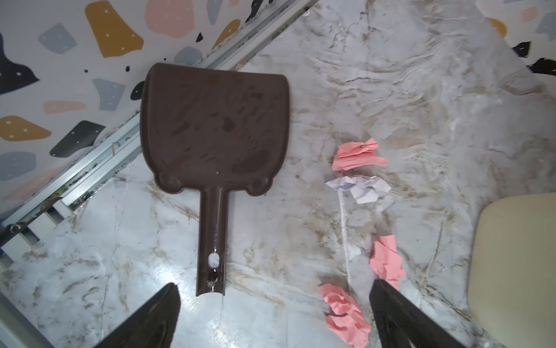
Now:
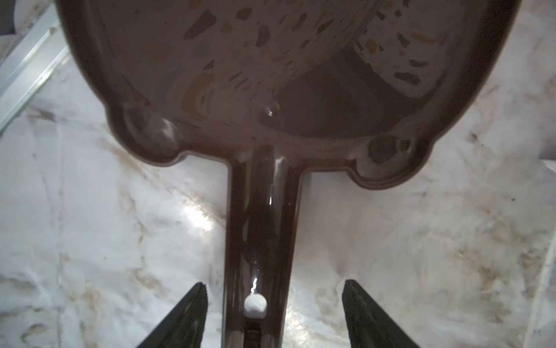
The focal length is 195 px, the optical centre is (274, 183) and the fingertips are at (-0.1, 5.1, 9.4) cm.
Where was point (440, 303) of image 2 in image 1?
[302, 250]
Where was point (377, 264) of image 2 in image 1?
[269, 233]
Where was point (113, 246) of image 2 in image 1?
[143, 236]
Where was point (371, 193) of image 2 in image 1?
[261, 201]
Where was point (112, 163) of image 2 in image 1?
[148, 197]
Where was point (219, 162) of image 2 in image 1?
[196, 192]
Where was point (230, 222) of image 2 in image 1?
[200, 219]
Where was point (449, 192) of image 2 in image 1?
[293, 198]
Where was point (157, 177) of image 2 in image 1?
[168, 201]
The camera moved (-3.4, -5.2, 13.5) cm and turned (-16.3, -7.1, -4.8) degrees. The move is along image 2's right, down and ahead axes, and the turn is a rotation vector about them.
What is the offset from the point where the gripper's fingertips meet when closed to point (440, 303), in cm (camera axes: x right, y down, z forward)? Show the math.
Same point in image 1: (302, 250)
Lens distortion: small
Without the rotation = (302, 250) rotated by (16.3, 7.1, 4.8) degrees = (322, 196)
Shift in x = 322 - 440 = -118 px
Pixels from centre = 322 - 274 = 48 px
Depth = (focal length * move right - pixels from centre * move ahead) / shift = (195 * (-3.4) - 48 * 13.5) / (-118) = (-663 - 648) / (-118) = -1311 / (-118) = 11.1 cm
Right of the camera ~ 9.5 cm
Down from the camera ~ 6.4 cm
From the fingertips = (right, down, depth) - fingertips = (9.5, 6.4, 11.1) - (-0.1, 5.1, 9.4) = (9.6, 1.3, 1.7) cm
Between the fingers? no
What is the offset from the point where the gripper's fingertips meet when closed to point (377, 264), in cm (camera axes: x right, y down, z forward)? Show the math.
Same point in image 1: (269, 233)
Lens distortion: small
Without the rotation = (269, 233) rotated by (16.3, 7.1, 4.8) degrees = (291, 177)
Shift in y = 177 - 264 = -87 px
Pixels from centre = 177 - 183 = -6 px
Depth = (focal length * move down - pixels from centre * move ahead) / shift = (195 * (-5.2) - (-6) * 13.5) / (-87) = (-1014 - (-81)) / (-87) = -933 / (-87) = 10.7 cm
Right of the camera ~ 5.7 cm
Down from the camera ~ 4.1 cm
From the fingertips = (right, down, depth) - fingertips = (5.7, 4.1, 10.7) - (-0.1, 5.1, 9.4) = (5.8, -1.0, 1.3) cm
Between the fingers? no
